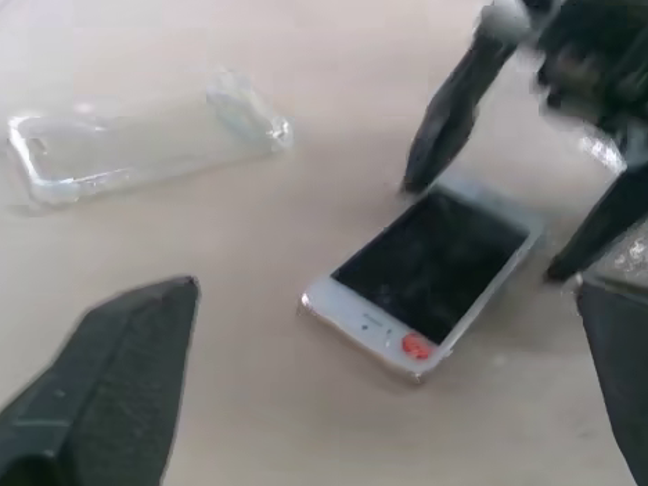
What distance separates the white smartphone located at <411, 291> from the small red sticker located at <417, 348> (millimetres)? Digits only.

27

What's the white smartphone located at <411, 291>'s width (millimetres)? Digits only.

54

